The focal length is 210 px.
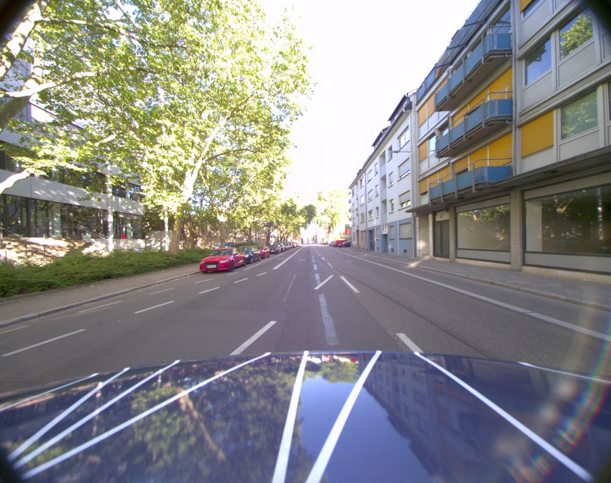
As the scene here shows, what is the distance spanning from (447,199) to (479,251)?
316 cm

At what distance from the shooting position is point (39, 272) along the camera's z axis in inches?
321

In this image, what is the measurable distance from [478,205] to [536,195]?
2.77 m

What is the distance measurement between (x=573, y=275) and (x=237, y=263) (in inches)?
580

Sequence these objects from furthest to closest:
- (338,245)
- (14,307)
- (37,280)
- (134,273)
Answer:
(338,245) → (134,273) → (37,280) → (14,307)

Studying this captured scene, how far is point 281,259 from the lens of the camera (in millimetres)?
21886

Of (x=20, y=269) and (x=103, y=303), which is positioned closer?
(x=103, y=303)

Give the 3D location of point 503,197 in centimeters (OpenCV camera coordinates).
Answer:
(888, -207, 967)

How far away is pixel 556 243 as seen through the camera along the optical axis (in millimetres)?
12739

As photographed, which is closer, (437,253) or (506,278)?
(506,278)

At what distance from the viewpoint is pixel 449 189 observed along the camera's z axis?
36.4ft

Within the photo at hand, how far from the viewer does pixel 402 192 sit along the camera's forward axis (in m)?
19.8

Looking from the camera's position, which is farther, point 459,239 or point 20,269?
point 459,239

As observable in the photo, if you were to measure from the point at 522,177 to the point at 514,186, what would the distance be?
0.84m

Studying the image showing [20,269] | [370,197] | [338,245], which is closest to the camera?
[20,269]

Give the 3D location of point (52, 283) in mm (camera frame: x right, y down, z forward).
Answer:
(-9044, 1400, 7639)

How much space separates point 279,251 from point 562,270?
27817 millimetres

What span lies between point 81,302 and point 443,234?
58.2 ft

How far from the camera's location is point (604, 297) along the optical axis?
5.58 metres

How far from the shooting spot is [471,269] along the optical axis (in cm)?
1077

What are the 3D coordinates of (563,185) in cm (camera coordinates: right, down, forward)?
(884, -200, 739)

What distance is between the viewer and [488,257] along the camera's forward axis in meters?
10.5

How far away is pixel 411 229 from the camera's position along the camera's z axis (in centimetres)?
1816
